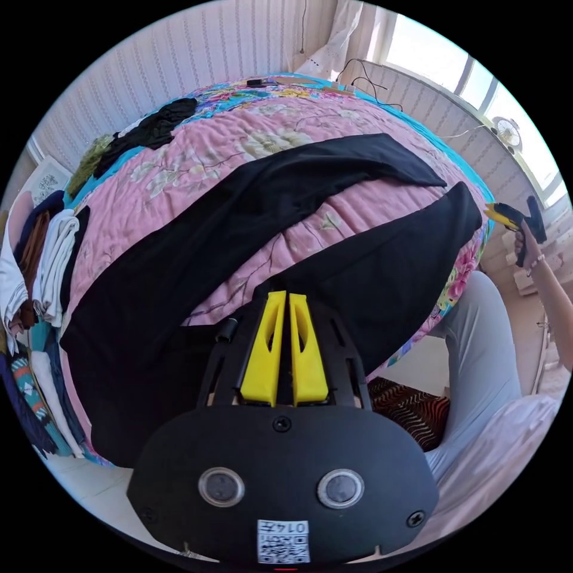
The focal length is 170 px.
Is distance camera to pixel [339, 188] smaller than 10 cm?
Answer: No
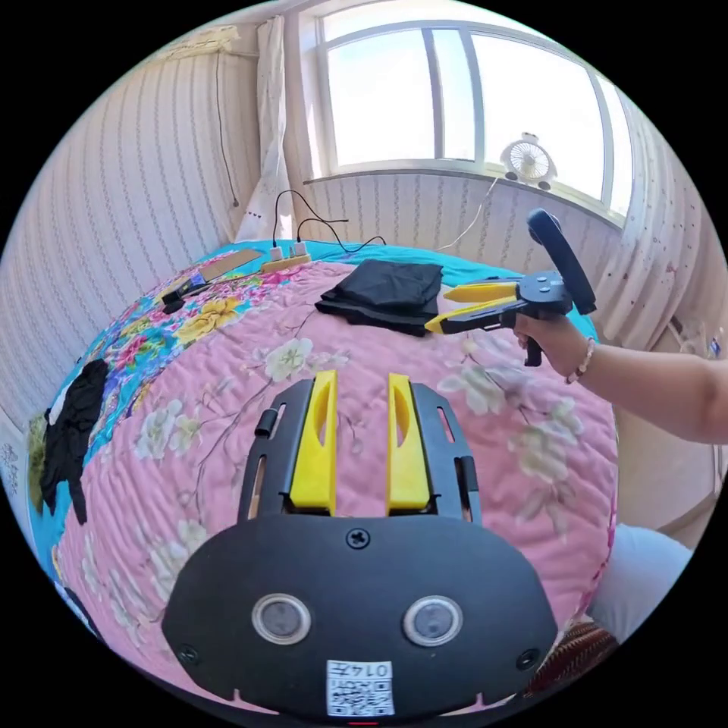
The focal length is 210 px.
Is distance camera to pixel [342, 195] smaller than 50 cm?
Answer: No
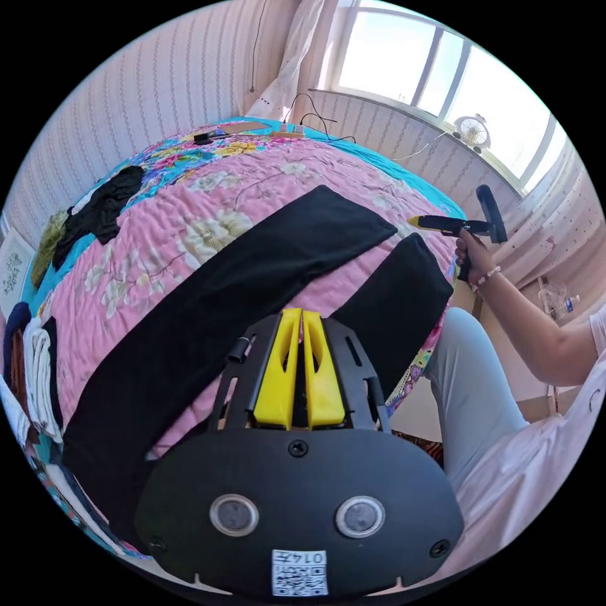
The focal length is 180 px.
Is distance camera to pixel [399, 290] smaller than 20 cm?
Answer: No
